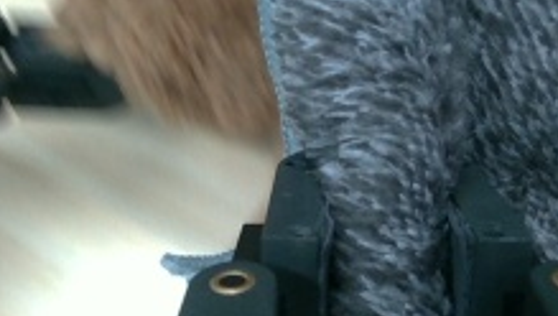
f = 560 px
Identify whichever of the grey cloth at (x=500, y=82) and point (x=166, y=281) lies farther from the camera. point (x=166, y=281)
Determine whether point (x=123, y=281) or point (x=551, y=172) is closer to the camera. point (x=551, y=172)
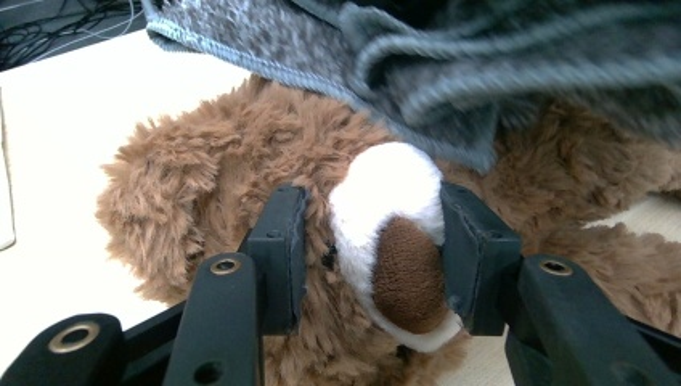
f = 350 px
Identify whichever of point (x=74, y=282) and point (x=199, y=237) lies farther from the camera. point (x=74, y=282)
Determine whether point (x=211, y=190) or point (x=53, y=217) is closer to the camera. point (x=211, y=190)
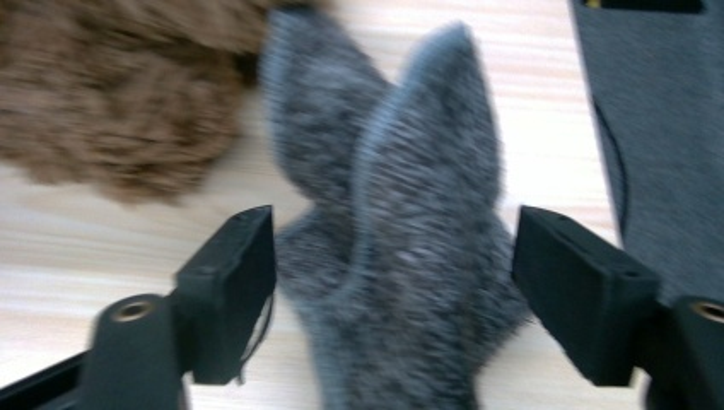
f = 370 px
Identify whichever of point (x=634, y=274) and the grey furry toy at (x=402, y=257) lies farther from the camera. the grey furry toy at (x=402, y=257)
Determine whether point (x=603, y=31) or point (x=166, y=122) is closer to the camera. point (x=166, y=122)
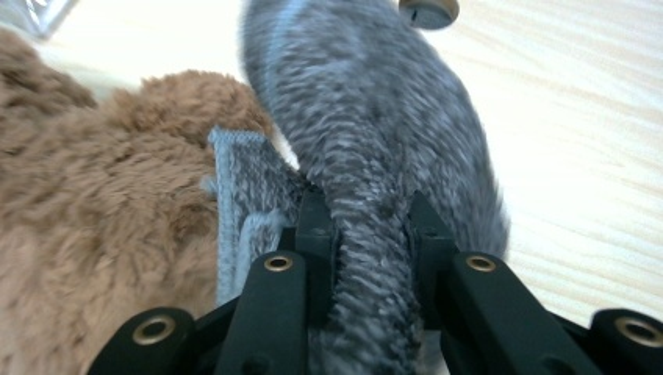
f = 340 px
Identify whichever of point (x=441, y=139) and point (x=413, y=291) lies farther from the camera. point (x=441, y=139)
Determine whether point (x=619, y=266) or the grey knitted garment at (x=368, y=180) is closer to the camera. the grey knitted garment at (x=368, y=180)
